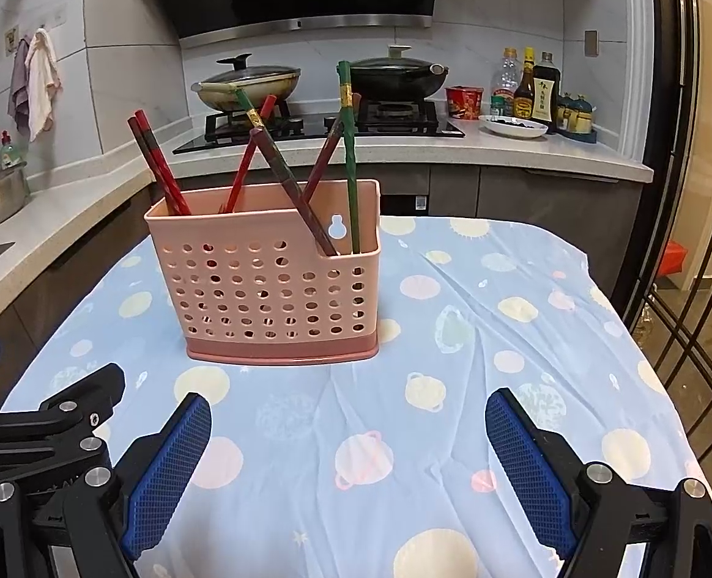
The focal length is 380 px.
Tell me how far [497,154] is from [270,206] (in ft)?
2.156

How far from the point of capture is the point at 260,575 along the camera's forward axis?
0.577 ft

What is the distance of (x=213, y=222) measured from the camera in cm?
25.6

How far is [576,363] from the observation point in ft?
1.044

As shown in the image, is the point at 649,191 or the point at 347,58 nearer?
the point at 649,191

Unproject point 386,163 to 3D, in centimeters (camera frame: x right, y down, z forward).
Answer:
(6.7, -27.8, 80.9)

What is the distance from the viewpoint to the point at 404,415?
284mm

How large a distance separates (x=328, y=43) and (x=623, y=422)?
4.445 ft

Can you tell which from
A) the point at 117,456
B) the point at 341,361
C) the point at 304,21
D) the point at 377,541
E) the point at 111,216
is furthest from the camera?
the point at 304,21

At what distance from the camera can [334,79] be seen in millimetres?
1205

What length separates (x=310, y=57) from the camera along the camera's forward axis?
1161mm

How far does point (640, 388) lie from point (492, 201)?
65.6 cm

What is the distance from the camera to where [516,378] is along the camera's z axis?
30.9 cm

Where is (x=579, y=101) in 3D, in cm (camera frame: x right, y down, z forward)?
(70.8, -59.6, 94.3)

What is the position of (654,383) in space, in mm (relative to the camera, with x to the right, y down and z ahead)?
(301, 93, 286)

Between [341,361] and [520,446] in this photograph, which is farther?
[341,361]

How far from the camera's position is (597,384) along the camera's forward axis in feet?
0.967

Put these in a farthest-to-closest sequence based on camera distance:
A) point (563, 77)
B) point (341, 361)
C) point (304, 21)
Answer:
point (563, 77)
point (304, 21)
point (341, 361)

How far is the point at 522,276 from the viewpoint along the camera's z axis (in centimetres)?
44.9

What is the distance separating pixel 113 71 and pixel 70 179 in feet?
1.059

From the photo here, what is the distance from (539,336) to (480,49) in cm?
123.1

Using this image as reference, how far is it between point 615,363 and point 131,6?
4.507 feet

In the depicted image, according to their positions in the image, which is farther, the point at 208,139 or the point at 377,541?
the point at 208,139
